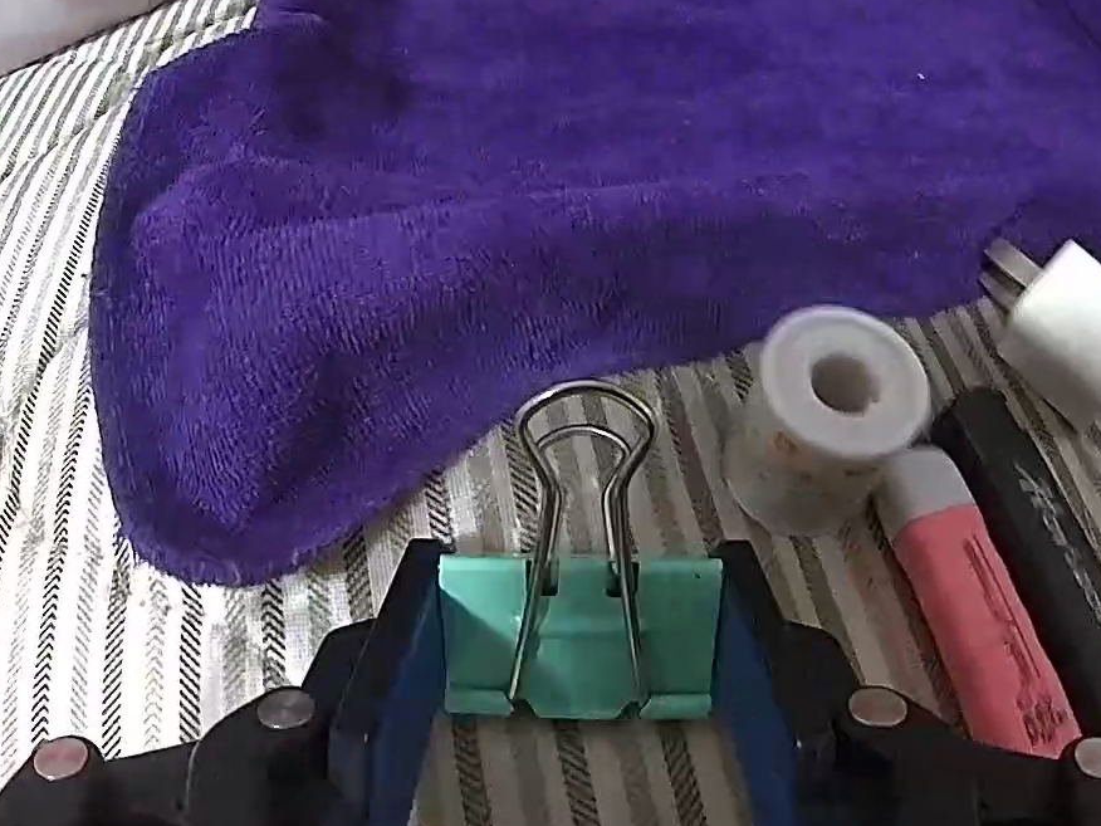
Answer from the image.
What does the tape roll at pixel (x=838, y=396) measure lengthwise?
4.0 centimeters
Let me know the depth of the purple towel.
19.5 centimeters
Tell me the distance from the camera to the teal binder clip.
10.8 centimeters
